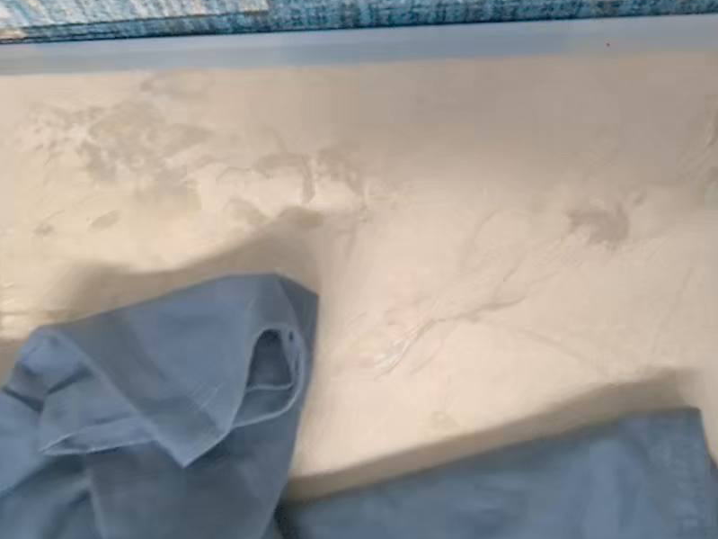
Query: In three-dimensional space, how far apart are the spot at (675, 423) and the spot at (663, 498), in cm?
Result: Somewhere around 2.5 centimetres.
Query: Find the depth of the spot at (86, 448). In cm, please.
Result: The camera is 21.5 centimetres from the spot at (86, 448).
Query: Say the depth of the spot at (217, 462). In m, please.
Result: About 0.222 metres from the camera.
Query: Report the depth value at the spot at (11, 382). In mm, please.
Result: It's 225 millimetres away.
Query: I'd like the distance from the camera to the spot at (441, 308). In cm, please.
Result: It's 24.8 centimetres away.
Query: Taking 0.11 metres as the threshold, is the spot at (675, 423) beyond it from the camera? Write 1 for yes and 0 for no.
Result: 1
